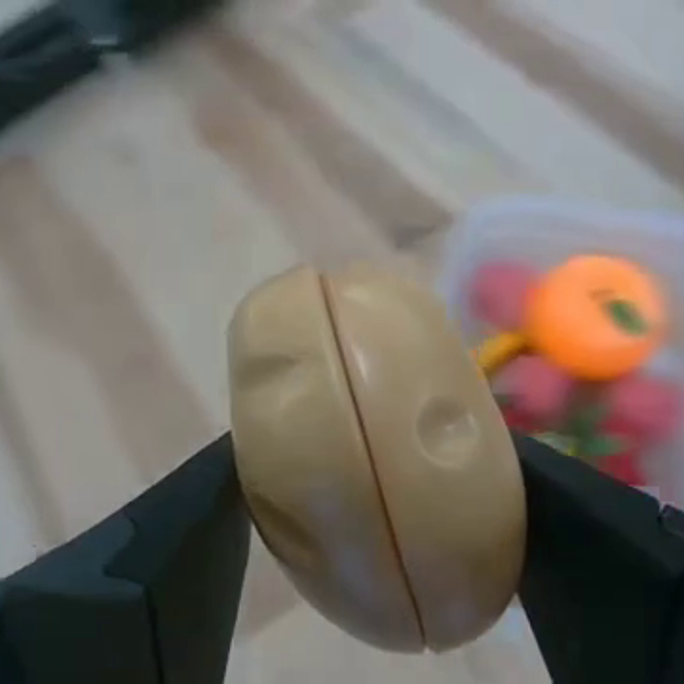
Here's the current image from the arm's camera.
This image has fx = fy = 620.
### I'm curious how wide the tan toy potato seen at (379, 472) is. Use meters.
0.036 meters

